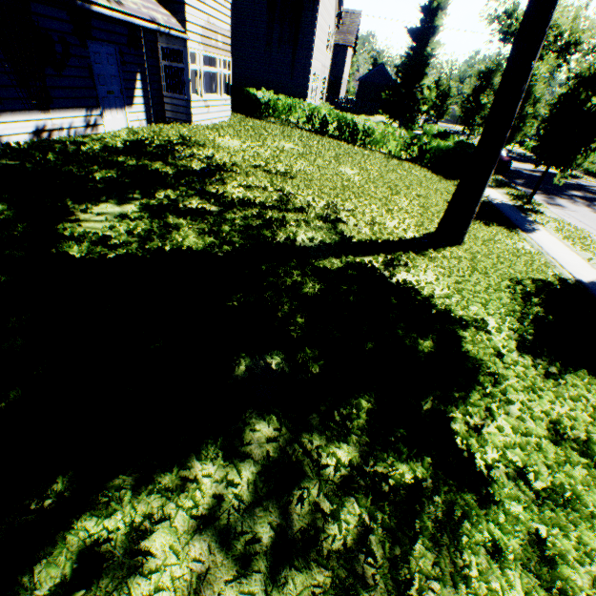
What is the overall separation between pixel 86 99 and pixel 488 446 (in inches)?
482

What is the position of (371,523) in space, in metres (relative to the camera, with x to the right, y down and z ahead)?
(0.58, 1.78, 2.40)

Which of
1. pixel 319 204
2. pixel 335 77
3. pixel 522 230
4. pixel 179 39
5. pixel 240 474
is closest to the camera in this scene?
pixel 240 474

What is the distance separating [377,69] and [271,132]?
37.3 meters

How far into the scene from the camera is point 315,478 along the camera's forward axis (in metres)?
2.58

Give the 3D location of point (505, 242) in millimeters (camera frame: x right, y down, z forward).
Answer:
(6957, -1855, 10180)

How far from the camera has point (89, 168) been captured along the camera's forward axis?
21.9 ft

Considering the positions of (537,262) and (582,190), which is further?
(582,190)

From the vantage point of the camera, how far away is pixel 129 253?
14.5 feet

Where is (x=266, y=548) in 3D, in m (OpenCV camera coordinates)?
(-0.22, 1.78, 2.16)

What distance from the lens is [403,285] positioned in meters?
5.91

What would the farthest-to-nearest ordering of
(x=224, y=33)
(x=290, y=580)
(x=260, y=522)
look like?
(x=224, y=33)
(x=260, y=522)
(x=290, y=580)

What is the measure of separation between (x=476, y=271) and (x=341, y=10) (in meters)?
30.3

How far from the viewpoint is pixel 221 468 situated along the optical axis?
8.12ft

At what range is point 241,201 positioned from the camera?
714cm

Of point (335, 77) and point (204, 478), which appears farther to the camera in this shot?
point (335, 77)

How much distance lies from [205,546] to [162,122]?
14.3 metres

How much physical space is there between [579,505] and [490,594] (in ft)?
5.12

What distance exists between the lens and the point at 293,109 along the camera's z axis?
1924cm

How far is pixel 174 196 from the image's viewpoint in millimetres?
6506

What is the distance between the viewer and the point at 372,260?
620 centimetres

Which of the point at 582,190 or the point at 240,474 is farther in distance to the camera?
the point at 582,190

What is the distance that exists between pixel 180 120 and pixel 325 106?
1935cm
